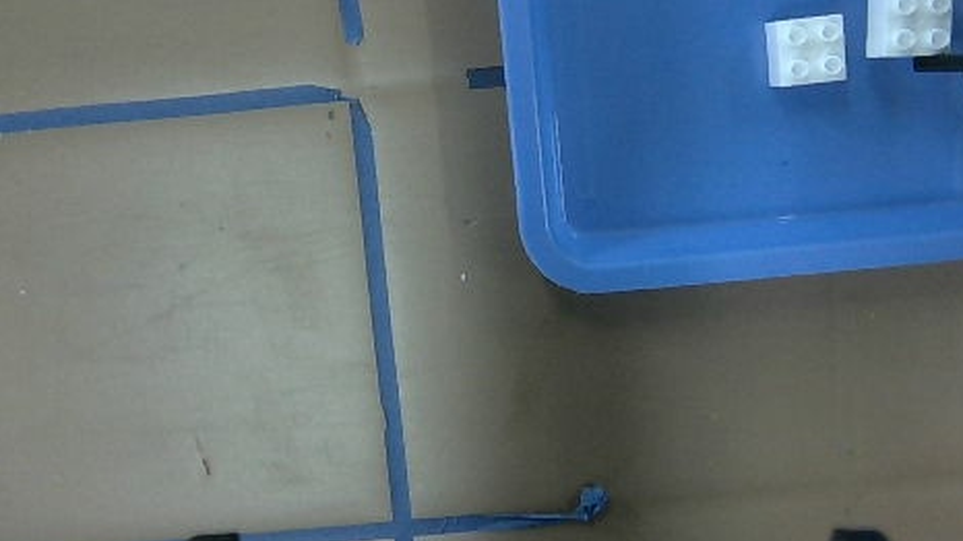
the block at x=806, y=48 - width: 3.6 cm
